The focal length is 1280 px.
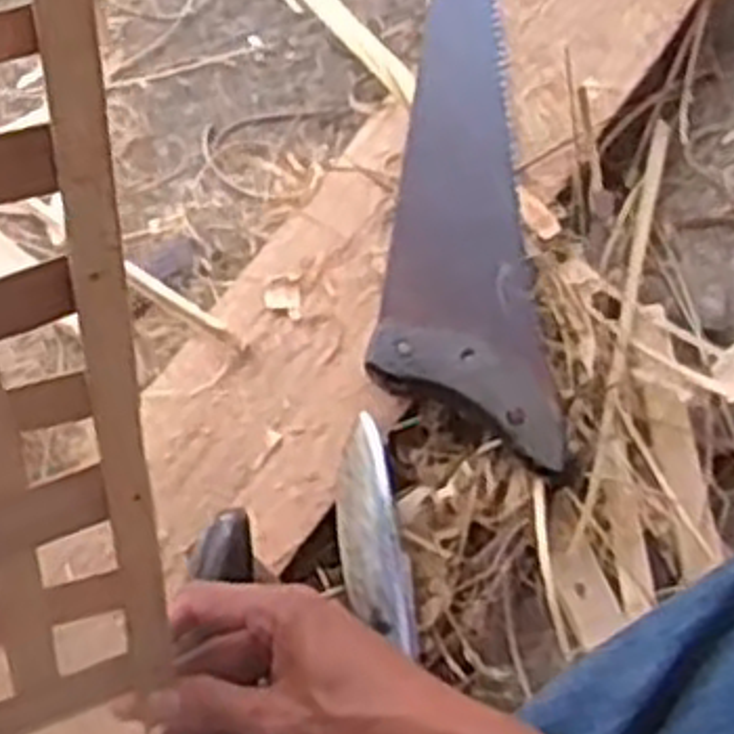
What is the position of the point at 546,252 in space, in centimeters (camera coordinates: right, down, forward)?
(10.8, -7.0, 78.6)

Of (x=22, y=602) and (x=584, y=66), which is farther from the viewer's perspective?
(x=584, y=66)

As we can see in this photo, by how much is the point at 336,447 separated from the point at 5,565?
10.48 inches

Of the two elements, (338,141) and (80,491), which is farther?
(338,141)

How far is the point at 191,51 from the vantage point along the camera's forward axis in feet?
2.94

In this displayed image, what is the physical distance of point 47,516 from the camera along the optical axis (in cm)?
49.4

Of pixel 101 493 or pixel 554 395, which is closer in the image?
pixel 101 493

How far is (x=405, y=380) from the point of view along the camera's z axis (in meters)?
0.75

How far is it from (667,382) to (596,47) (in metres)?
0.24

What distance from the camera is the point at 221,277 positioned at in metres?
0.82

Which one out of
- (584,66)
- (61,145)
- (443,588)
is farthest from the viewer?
(584,66)

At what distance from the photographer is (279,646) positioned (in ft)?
1.78

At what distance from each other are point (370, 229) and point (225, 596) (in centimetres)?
30.3

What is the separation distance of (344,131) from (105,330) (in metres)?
0.45

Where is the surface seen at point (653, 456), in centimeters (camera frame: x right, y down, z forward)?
(16.5, 5.1, 76.8)

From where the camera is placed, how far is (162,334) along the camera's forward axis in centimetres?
80.2

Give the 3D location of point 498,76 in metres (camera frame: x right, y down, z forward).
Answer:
(0.085, -0.189, 0.833)

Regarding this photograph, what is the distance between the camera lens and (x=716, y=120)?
0.90m

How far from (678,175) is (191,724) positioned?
0.52m

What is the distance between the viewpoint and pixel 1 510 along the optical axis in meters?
0.48

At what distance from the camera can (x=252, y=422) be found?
73.3cm

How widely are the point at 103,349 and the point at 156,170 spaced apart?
1.367 feet

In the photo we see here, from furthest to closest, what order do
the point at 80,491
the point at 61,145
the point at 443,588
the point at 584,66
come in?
the point at 584,66 → the point at 443,588 → the point at 80,491 → the point at 61,145
